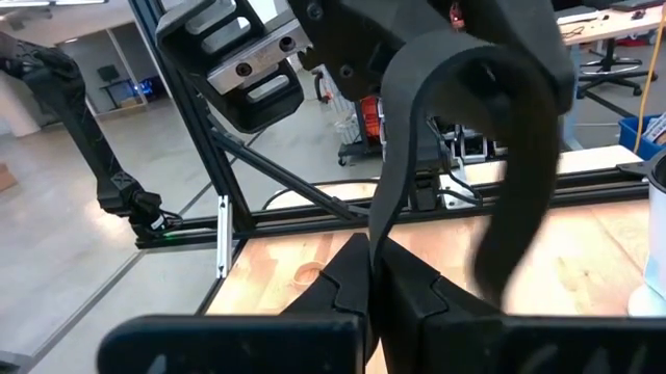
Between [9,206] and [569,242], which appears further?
[9,206]

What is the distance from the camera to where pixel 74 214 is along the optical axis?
11.388ft

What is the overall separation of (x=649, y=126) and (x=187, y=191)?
10.985ft

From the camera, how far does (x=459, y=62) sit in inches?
2.89

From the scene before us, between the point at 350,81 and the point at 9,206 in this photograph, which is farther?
the point at 9,206

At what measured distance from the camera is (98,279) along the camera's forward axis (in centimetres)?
231.5

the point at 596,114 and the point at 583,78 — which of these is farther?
the point at 583,78

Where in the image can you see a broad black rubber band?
[469,84]

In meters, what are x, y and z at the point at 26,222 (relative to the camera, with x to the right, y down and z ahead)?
(-3.292, 0.360, 3.552)

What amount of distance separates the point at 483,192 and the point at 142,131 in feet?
18.828

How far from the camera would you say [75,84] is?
2.079 feet

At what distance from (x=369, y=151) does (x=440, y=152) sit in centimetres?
223.0

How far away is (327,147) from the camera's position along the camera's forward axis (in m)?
3.247

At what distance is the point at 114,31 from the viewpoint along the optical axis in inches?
184.53

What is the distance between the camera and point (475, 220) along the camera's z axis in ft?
1.854

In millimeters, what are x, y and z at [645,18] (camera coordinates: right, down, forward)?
(1569, -864, 1685)

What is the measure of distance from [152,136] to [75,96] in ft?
16.512

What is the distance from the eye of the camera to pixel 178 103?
1.823 feet
